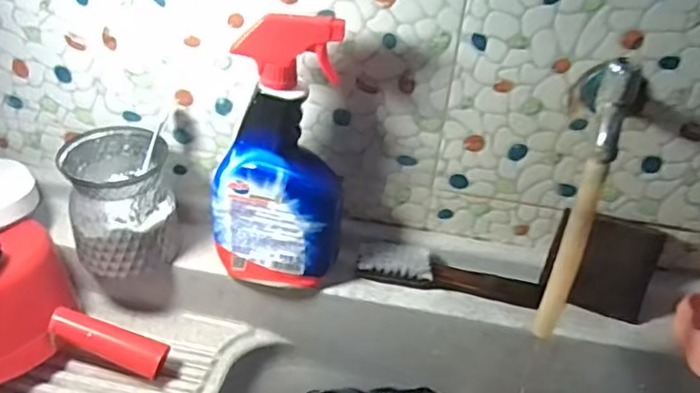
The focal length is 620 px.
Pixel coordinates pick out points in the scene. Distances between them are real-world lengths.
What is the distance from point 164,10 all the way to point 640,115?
45.0 cm

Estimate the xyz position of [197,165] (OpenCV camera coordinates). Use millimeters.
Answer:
(-169, -34, 684)

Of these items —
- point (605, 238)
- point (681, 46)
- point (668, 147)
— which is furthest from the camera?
point (605, 238)

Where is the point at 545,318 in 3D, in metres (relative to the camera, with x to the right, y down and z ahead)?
(0.172, 0.107, 0.545)

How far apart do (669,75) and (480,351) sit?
313mm

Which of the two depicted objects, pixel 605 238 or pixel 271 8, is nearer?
pixel 271 8

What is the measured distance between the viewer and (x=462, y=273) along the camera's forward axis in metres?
0.647

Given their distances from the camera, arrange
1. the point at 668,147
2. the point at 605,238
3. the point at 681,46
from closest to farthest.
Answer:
the point at 681,46, the point at 668,147, the point at 605,238

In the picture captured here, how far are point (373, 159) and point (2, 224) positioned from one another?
36.8cm

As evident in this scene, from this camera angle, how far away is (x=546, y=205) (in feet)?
2.071

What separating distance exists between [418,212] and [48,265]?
372 millimetres

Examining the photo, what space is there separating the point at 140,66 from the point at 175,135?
8.0 centimetres

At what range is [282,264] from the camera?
616 mm

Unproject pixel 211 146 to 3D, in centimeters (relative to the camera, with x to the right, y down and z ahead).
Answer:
(-14.9, -5.4, 66.8)

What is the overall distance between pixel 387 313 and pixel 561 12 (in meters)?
0.329

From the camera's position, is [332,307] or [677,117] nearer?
[677,117]

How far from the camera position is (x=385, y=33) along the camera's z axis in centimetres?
55.6

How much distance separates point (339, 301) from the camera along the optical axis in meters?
0.640

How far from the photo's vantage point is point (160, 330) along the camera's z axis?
0.673m

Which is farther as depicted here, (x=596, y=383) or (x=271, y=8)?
(x=596, y=383)

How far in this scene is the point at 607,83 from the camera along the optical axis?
1.607ft

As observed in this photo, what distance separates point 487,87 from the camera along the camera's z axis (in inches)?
22.44

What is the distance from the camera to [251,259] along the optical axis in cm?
62.2
